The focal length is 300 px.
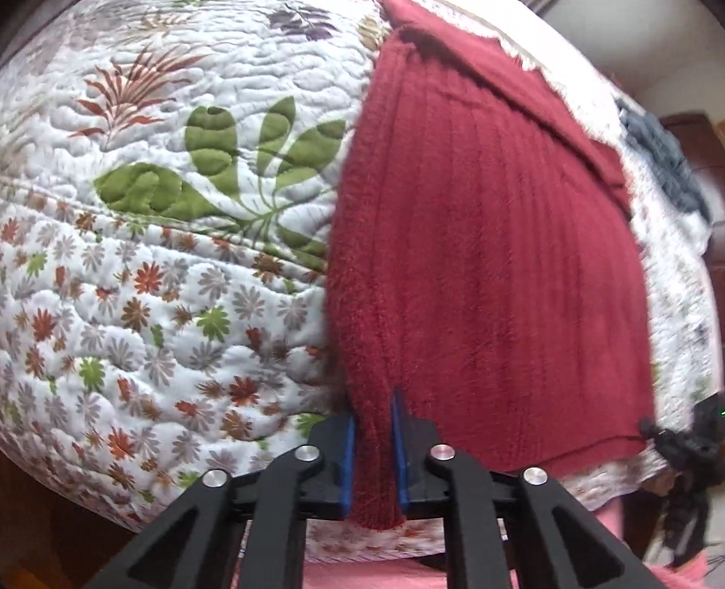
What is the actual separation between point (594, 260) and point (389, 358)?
0.27m

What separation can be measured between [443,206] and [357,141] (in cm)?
6.3

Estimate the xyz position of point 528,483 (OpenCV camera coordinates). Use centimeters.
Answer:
(4.2, 4.7, 5.8)

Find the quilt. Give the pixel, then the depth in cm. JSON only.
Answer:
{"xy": [176, 278], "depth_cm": 10.2}

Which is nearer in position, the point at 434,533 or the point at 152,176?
the point at 152,176

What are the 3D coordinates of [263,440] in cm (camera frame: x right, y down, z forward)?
(-3.7, 5.3, 9.9)

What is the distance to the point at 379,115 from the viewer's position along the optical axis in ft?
0.54

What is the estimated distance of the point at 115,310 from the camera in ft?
0.29

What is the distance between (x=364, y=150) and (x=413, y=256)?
0.06m

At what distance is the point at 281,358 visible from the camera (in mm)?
110

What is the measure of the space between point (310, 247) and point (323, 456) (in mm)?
83

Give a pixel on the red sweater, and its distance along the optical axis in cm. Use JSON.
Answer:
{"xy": [481, 258], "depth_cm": 17.1}

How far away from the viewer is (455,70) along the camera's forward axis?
232 millimetres

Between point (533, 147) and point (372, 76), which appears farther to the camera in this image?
point (533, 147)

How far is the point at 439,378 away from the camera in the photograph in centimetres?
13.8

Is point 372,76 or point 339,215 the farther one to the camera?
point 372,76

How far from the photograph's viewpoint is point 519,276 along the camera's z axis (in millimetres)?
182

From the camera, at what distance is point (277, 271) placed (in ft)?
0.39

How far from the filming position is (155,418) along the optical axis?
8.5 cm
